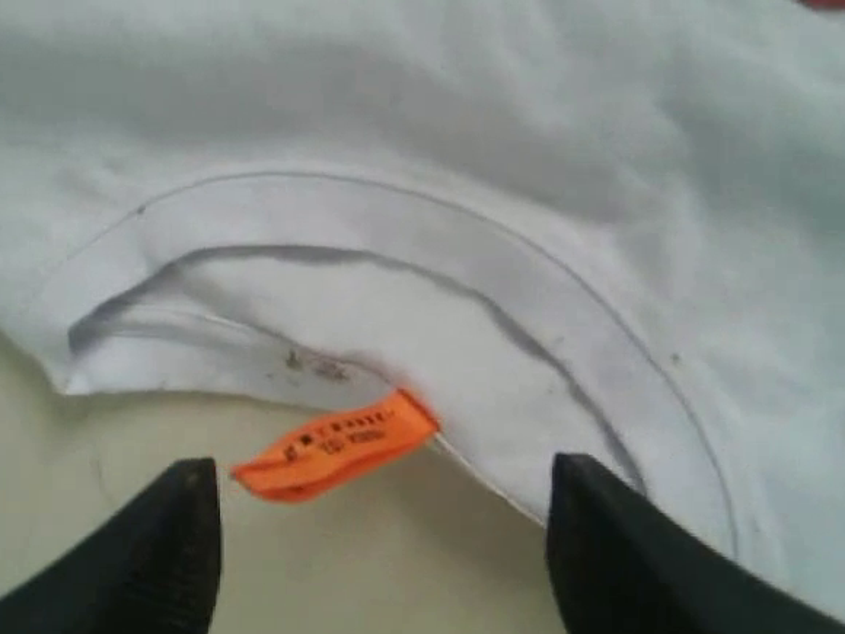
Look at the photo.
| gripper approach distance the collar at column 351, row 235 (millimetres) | 85 |
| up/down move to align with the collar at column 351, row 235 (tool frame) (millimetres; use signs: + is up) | 25 |
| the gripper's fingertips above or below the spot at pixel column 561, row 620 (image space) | above |
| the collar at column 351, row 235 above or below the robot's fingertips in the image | above |
